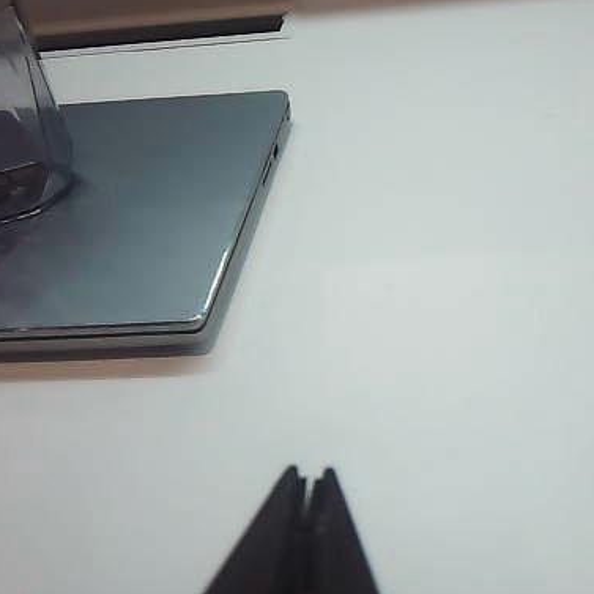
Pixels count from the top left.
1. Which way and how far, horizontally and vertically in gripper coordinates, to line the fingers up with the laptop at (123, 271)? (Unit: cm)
Move 11.4 cm to the left and 11.3 cm down.
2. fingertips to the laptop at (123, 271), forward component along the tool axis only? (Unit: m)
0.206 m ahead.
